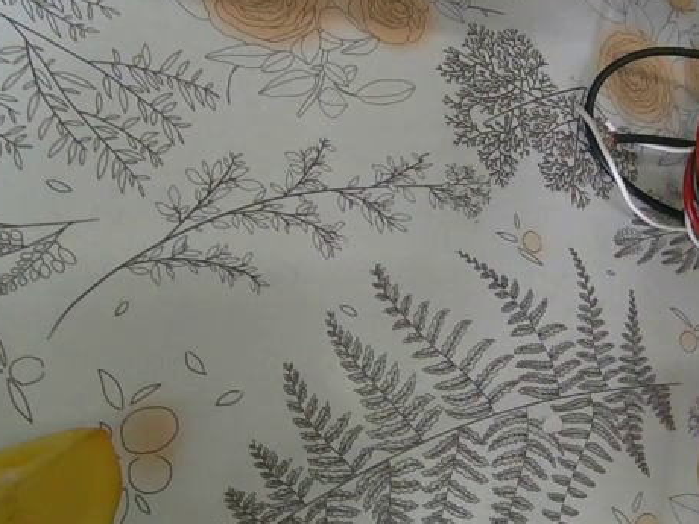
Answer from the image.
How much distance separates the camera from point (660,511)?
Looks like 188 millimeters.
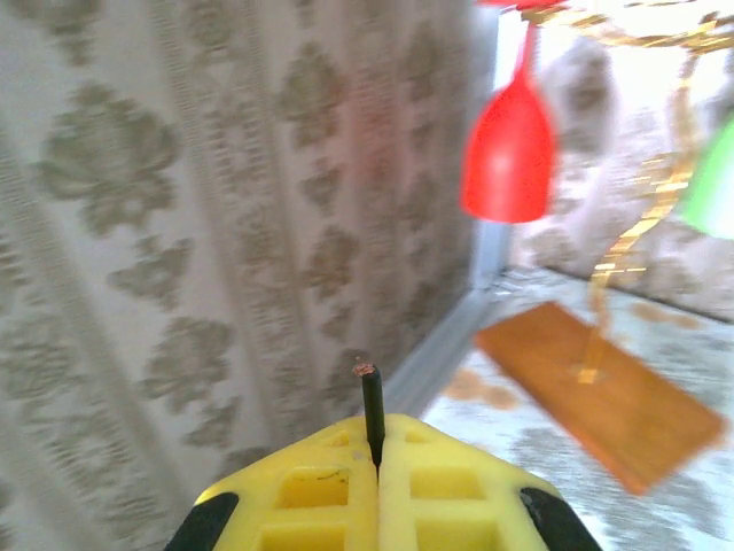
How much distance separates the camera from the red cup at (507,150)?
Looks like 363 millimeters.
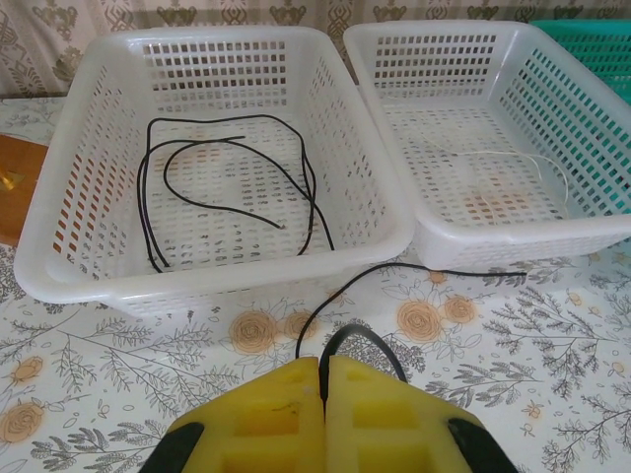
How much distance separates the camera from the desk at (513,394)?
Looks like 308 millimeters.
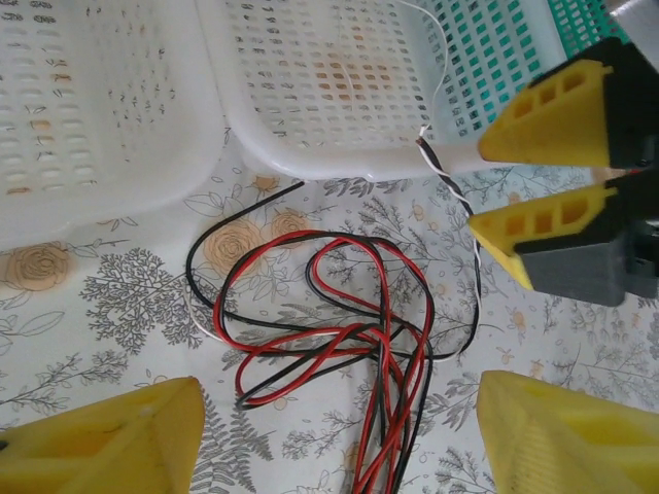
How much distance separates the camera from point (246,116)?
Looks like 171 millimeters.
